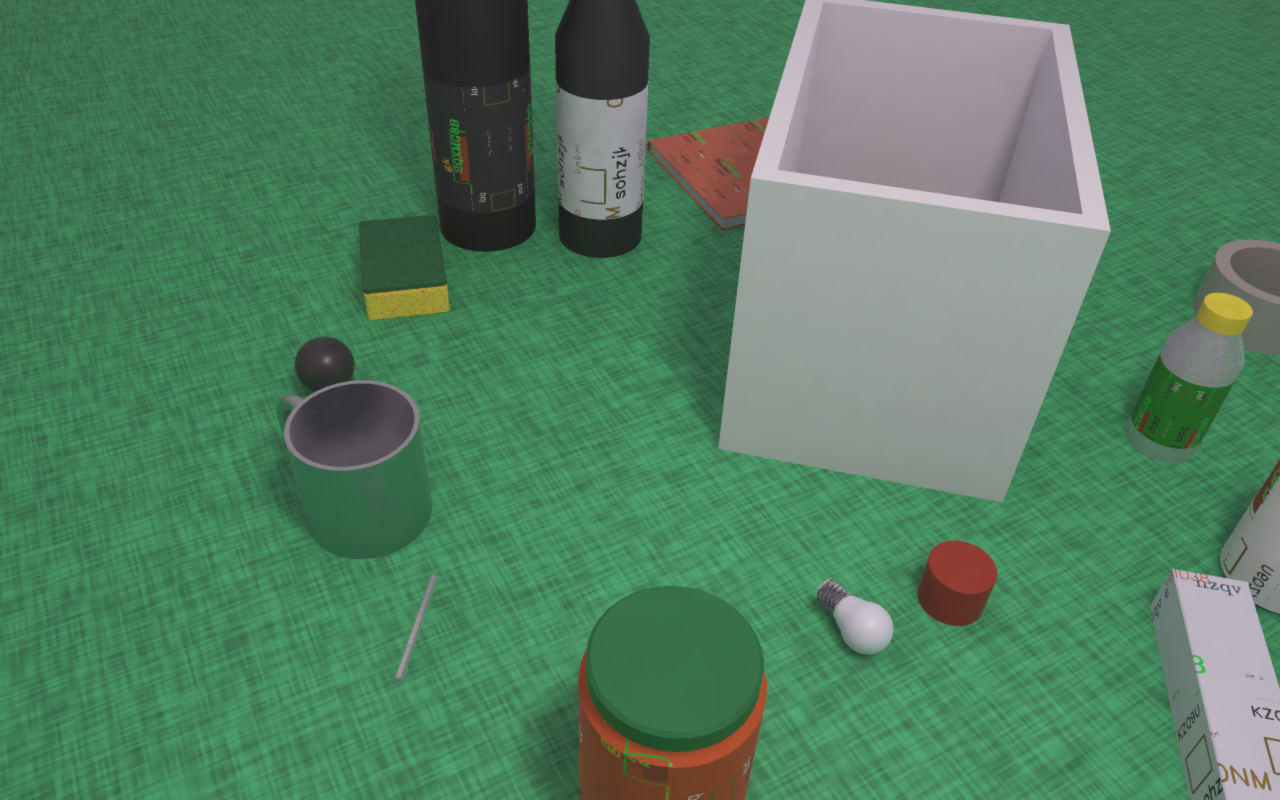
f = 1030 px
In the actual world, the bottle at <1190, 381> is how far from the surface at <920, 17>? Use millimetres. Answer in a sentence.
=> The distance is about 337 millimetres.
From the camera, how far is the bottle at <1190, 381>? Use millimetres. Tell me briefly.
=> Looks like 701 millimetres.
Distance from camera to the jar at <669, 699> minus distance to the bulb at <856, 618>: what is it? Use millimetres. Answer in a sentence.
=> My estimate is -155 millimetres.
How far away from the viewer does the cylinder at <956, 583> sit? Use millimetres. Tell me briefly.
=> Depth: 616 millimetres.
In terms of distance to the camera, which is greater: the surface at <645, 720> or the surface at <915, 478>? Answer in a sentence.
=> I think the surface at <915, 478>.
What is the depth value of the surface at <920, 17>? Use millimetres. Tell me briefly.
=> Estimated at 794 millimetres.
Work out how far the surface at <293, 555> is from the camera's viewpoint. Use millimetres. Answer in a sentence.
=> The camera is 657 millimetres from the surface at <293, 555>.
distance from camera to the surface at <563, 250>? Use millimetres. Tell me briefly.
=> 925 millimetres from the camera.
